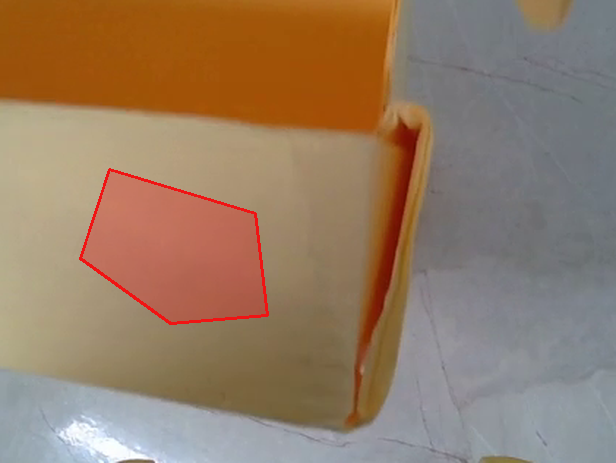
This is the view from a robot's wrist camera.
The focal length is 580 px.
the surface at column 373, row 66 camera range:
0.17 metres
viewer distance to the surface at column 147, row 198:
0.07 metres
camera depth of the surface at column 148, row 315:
0.07 metres
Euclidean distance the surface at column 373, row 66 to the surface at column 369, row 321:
0.12 metres
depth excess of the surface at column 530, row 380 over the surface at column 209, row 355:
0.09 metres
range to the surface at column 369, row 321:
0.07 metres
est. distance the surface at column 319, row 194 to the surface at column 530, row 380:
0.13 metres
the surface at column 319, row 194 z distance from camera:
0.07 metres
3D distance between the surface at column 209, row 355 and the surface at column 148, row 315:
0.01 metres
